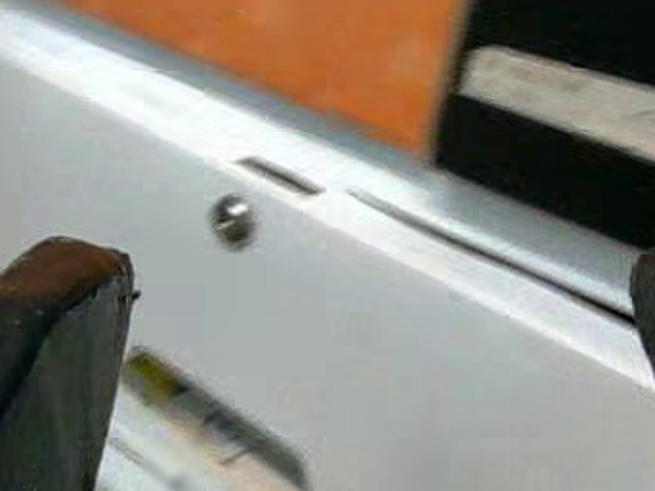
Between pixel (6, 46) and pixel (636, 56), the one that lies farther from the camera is pixel (6, 46).
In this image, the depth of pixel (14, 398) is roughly 6.3 centimetres.
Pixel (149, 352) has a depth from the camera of 39.0 centimetres.
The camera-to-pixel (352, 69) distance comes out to 27.6 centimetres.
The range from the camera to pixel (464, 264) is 26.9 centimetres.
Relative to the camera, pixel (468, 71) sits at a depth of 24.6 centimetres.
